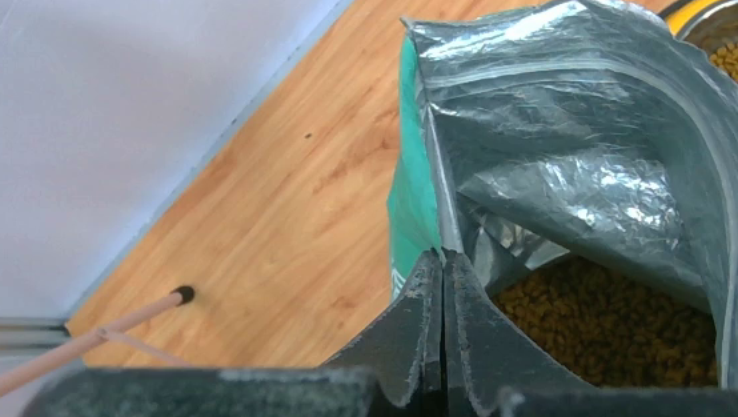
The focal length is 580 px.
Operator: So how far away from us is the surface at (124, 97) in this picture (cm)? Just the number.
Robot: 59.2
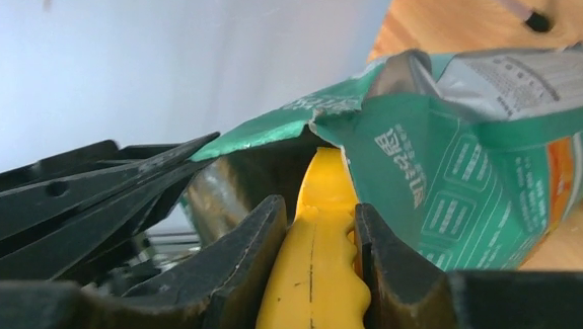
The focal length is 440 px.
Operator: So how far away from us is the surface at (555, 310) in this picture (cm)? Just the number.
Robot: 3.0
